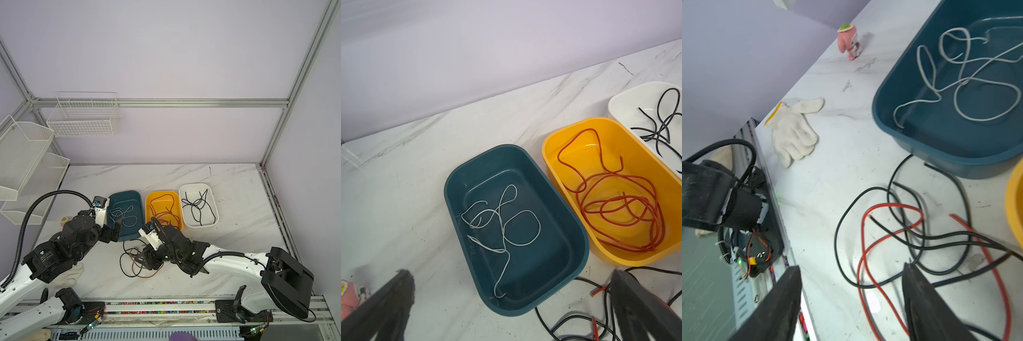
Operator: Horizontal alignment with the teal tray @ 448,192 requires moving which way, left or right? Use a full sentence.
Robot: In the photo, the teal tray @ 448,192 is found to the left of the gripper.
